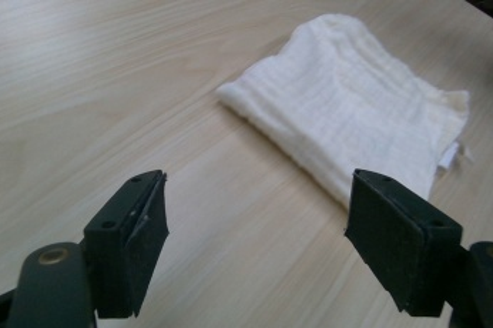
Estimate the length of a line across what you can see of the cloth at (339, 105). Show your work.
Actual size ≈ 14.9 cm
Edges: (266, 57), (436, 169)
Apparent size = √((436 − 266)² + (169 − 57)²) = 204 px
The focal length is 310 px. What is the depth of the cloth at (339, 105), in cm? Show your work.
Depth = focal length × actual size / apparent size = 310 × 14.9 / 204 = 22.6 cm
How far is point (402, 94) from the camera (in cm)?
25.7
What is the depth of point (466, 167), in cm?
24.8
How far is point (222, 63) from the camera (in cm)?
23.8
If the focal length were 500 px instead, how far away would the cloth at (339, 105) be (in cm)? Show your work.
Depth = focal length × actual size / apparent size = 500 × 14.9 / 204 = 36.5 cm
